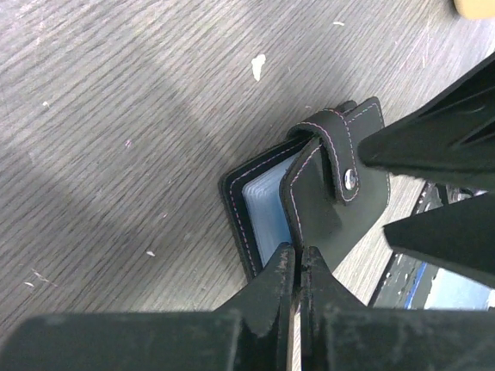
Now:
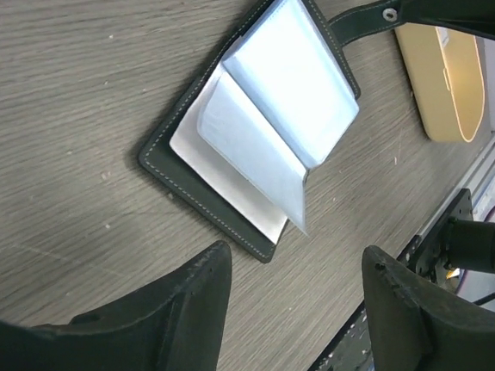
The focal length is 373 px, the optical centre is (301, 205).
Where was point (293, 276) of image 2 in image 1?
hidden
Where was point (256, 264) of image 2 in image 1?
hidden
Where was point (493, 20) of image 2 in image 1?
moved
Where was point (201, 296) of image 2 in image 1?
on the gripper
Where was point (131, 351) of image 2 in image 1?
on the gripper
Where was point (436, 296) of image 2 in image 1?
on the gripper
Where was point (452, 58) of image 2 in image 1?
out of view
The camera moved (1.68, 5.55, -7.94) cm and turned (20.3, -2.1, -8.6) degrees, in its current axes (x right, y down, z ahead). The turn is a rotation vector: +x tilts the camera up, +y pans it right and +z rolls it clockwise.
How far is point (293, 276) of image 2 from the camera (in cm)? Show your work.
In image 1: hidden, so can't triangulate
Estimated depth ≈ 26.9 cm
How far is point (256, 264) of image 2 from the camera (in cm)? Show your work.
In image 1: hidden, so can't triangulate
Estimated depth ≈ 24.1 cm
